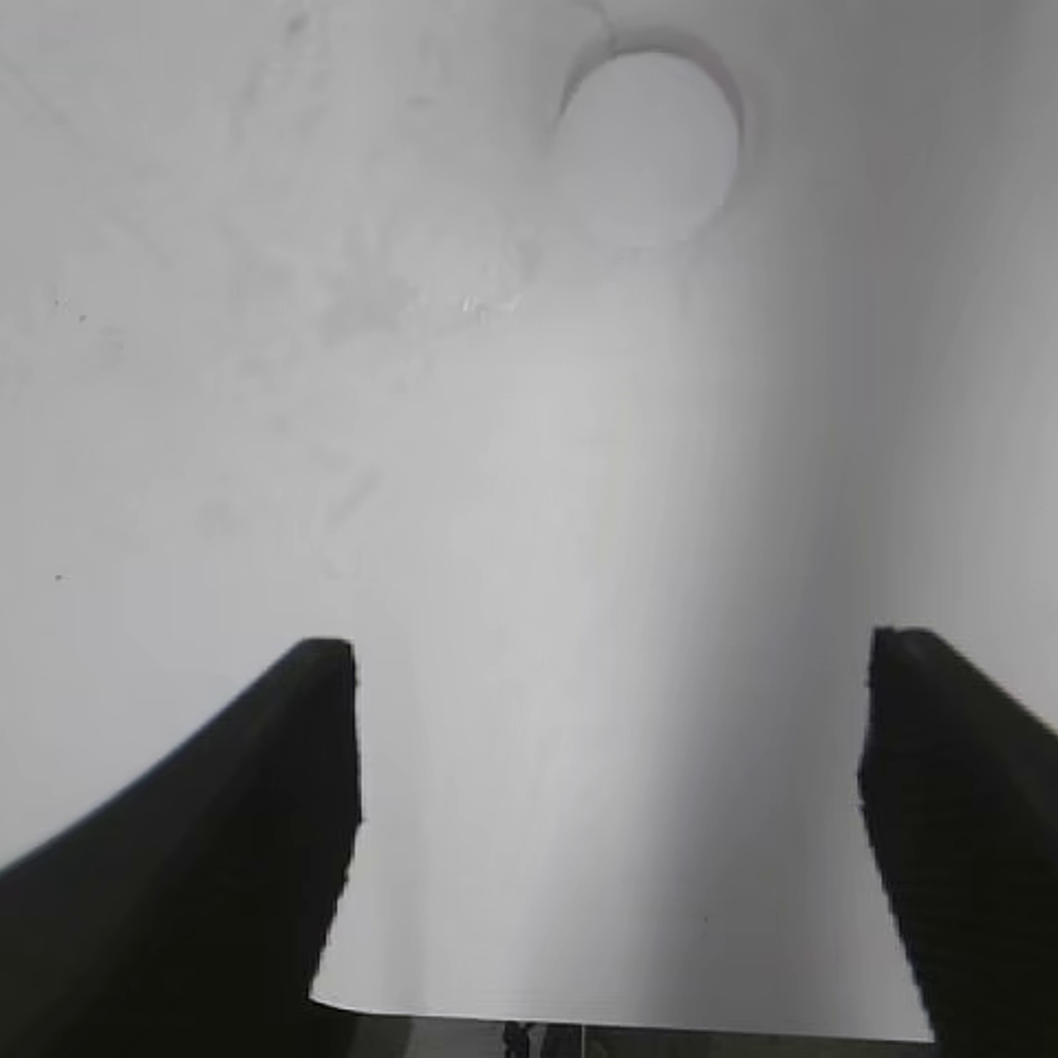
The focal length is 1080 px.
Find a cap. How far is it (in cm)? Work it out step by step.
Position in the image: (651, 150)
Edges: (648, 51), (648, 247)
Span in the image = 247 − 51 = 196 px
Physical span ≈ 3.9 cm
Depth = focal length × physical span ÷ span in the image = 1080 × 3.9 ÷ 196 = 21.5 cm
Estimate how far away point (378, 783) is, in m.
0.299
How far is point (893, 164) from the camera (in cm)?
22.8
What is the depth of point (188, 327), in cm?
25.2
